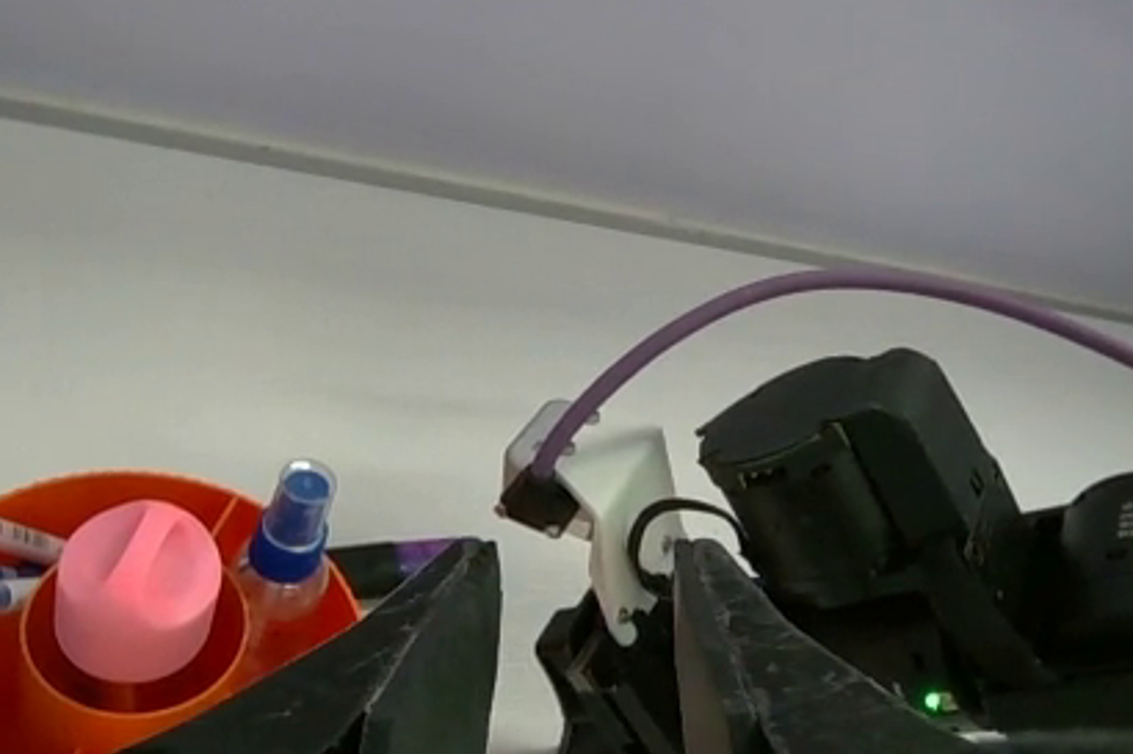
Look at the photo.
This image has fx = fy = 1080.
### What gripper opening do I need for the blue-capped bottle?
26 mm

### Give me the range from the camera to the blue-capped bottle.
345 mm

